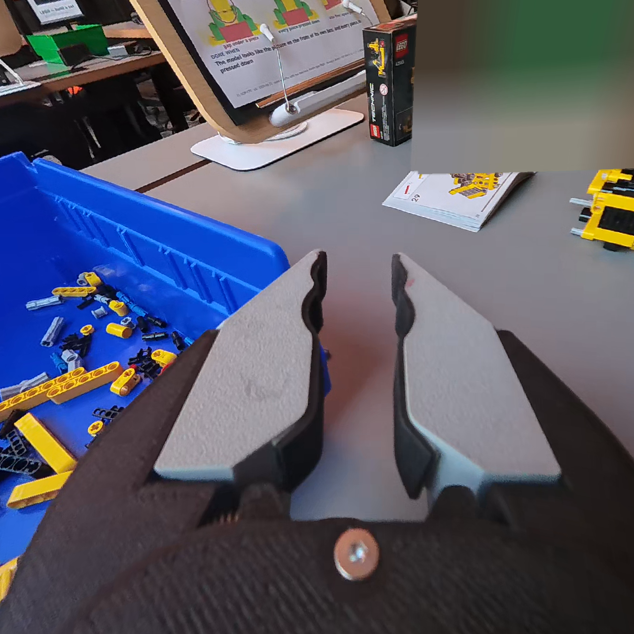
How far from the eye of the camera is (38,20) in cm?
198.5

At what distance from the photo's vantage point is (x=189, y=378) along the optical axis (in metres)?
0.085

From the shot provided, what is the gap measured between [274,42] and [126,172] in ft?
0.897

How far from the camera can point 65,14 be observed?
6.516 ft

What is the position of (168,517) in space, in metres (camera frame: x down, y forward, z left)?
(0.030, 0.063, 0.022)

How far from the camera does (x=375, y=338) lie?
0.784 feet

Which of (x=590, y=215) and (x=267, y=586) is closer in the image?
(x=267, y=586)

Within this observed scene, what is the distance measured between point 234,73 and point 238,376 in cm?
38.6

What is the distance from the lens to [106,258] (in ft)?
0.966

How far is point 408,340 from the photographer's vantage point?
0.089 m

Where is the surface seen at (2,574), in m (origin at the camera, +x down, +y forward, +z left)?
(0.103, 0.179, 0.125)

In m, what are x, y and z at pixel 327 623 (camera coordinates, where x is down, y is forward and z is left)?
(0.035, 0.047, -0.002)

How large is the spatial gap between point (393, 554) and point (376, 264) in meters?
0.254

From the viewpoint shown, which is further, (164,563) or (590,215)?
(590,215)

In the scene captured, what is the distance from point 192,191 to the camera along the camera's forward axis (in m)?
0.456

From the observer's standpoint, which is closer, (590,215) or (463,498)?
(463,498)

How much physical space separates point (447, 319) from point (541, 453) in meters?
0.039

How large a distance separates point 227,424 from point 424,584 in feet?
0.139

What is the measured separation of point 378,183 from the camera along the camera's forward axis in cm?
38.9

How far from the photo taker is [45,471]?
214 millimetres

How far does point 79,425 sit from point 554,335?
27.8cm
